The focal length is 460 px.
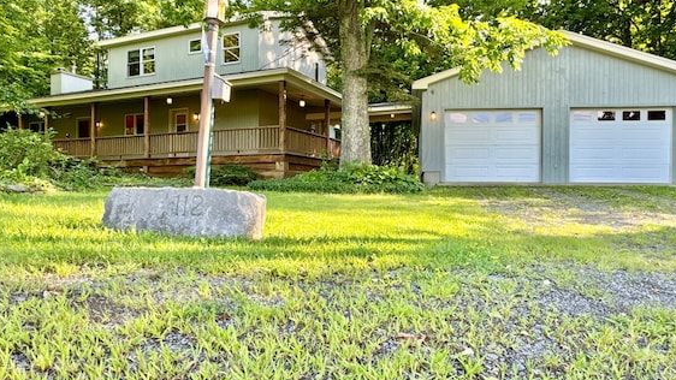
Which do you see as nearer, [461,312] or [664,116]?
[461,312]

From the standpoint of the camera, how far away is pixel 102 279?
8.57 ft

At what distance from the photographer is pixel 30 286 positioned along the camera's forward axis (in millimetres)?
2434

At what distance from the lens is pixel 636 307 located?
2415 mm

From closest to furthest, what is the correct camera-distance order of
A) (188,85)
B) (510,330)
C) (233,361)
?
(233,361) → (510,330) → (188,85)

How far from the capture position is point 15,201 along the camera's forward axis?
5.93 meters

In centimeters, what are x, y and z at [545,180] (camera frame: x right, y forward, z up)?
(540, 1186, 24)

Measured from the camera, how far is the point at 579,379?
1697 mm

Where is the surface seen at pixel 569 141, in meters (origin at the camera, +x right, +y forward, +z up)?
(6.01, 11.80, 1.26)

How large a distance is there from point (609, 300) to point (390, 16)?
8.63 m

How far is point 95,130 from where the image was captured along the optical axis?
16354 mm

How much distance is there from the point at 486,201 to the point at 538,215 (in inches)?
72.2

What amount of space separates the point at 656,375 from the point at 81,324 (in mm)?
2332

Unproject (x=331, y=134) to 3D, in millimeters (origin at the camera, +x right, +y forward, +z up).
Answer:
(-275, 19972, 2416)

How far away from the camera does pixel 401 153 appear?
77.2 feet

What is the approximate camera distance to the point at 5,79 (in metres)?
16.8

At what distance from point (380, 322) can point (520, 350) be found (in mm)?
608

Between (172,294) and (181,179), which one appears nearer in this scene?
(172,294)

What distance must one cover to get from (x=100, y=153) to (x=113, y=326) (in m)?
15.9

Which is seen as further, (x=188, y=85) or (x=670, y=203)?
(x=188, y=85)

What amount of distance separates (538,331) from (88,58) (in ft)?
93.0

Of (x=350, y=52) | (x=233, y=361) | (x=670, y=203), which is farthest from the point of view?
(x=350, y=52)

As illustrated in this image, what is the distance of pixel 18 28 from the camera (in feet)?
59.8
